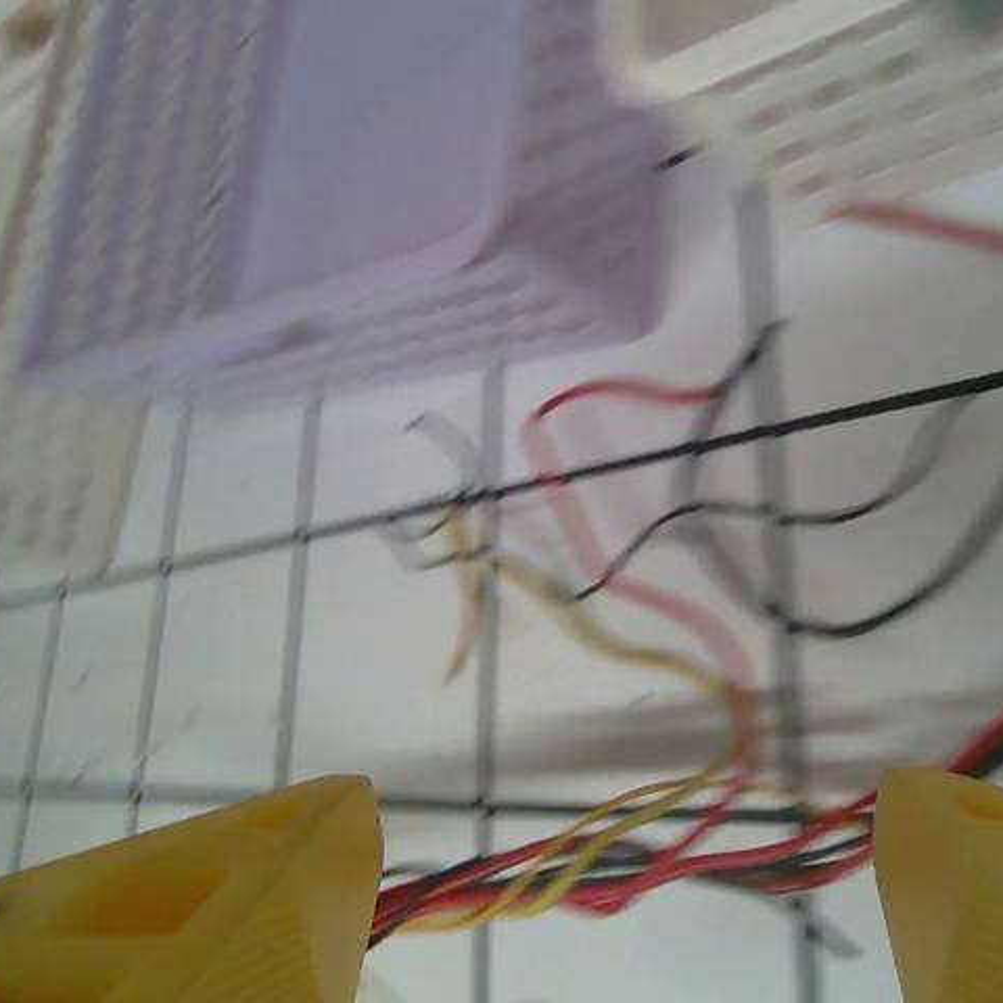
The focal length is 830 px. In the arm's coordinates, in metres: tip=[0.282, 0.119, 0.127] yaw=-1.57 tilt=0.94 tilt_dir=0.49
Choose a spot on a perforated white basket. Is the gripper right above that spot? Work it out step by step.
Perforated white basket: at (34, 475)
Where the gripper would land: (908, 796)
Error right in the picture ≈ -0.363 m
Error up in the picture ≈ 0.144 m
Picture right, in the arm's axes = (cos(yaw), sin(yaw)) = (cos(-1.57), sin(-1.57)) = (0.001, -1.000)
Picture up, in the arm's axes = (-sin(yaw), cos(yaw)) = (1.000, 0.001)
Move = error right × picture right + error up × picture up = -0.363 × (0.001, -1.000) + 0.144 × (1.000, 0.001) = (0.144, 0.363) m
New position = tip + move = (0.282, 0.119) + (0.144, 0.363) = (0.426, 0.482) m
Distance to move = √(0.144² + 0.363²) = 0.391 m
Lined up (within 0.02 m)? 0.391 ≥ 0.02, so no
